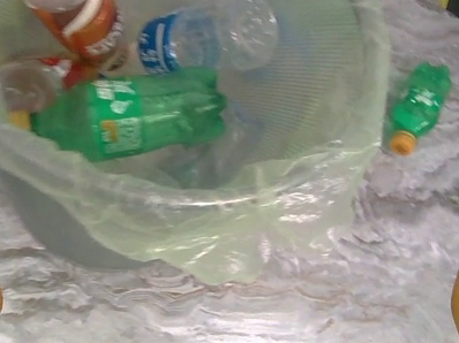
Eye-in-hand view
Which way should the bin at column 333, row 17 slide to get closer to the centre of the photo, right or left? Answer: Left.
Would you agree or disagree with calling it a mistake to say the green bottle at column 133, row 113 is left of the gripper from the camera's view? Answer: Disagree.
